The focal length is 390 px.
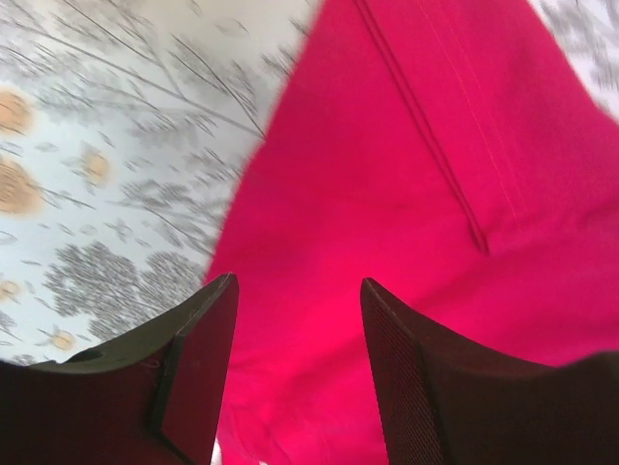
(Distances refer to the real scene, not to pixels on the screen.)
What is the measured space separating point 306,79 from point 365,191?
0.06m

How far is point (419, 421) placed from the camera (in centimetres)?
7.4

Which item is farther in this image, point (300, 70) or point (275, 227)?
point (275, 227)

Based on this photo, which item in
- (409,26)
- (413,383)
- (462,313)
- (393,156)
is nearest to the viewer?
(413,383)

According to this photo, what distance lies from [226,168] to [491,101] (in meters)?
0.12

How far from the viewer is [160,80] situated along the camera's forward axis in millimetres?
174

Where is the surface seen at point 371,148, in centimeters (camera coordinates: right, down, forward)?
(2.8, -3.9, 18.1)

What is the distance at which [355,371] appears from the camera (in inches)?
9.14

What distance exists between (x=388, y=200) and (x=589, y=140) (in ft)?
0.32

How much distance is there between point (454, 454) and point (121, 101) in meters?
0.19

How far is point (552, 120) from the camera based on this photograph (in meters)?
0.18

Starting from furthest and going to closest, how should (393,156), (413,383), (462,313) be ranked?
(462,313), (393,156), (413,383)

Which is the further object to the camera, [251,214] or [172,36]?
[251,214]

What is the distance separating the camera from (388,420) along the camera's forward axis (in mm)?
101

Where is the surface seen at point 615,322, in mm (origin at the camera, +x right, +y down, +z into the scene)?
(177, 52, 227)

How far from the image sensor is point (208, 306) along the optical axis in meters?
0.11

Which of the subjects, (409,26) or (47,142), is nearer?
(409,26)

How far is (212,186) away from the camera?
0.19 metres

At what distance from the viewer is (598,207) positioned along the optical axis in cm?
19.8

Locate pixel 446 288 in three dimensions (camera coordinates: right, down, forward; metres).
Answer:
(0.074, 0.031, 0.213)

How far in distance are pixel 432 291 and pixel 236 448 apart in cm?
15.9

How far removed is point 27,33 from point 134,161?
0.220 ft

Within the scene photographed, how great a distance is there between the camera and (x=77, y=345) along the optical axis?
0.23 meters
